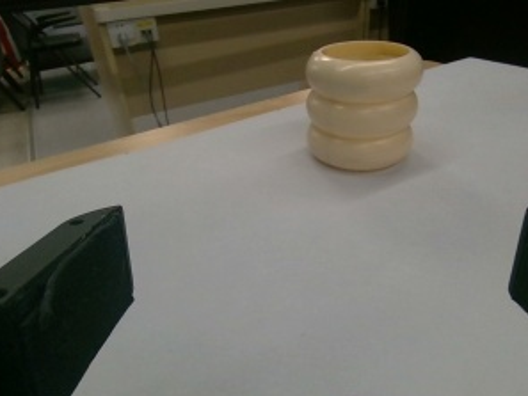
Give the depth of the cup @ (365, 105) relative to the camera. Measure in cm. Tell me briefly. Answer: The cup @ (365, 105) sits about 32.7 centimeters away.
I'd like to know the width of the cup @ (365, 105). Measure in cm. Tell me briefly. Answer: About 9.8 centimeters across.
